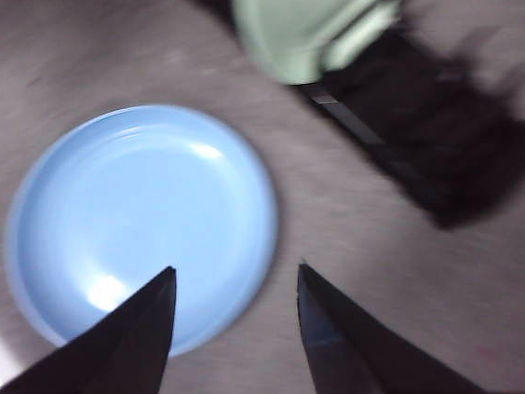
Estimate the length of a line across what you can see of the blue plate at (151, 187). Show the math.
Physical size ~ 21.0 cm
Edges: (9, 215), (274, 240)
Size in pixels = sqrt((274 - 9)**2 + (240 - 215)**2) = 266 px
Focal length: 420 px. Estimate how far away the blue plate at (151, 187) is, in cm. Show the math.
Distance = focal length * physical size / size in pixels = 420 * 21.0 / 266 = 33.2 cm
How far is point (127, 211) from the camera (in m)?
0.349
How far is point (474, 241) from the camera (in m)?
0.349
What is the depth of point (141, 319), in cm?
8.9
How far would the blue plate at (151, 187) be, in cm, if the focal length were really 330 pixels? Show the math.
Distance = focal length * physical size / size in pixels = 330 * 21.0 / 266 = 26.1 cm
